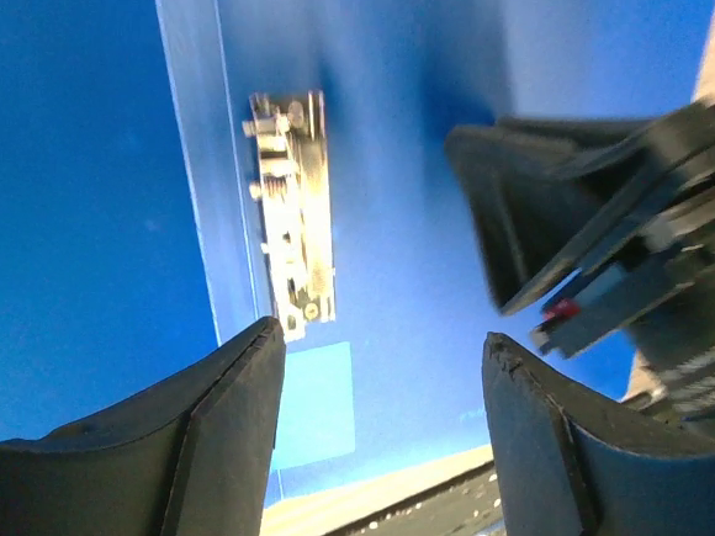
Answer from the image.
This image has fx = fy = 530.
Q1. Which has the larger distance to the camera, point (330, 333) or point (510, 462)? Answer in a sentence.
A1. It's point (330, 333).

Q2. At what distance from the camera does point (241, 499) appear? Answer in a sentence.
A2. I'd say 0.106 m.

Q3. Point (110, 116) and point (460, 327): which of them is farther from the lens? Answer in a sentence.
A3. Point (460, 327) is more distant.

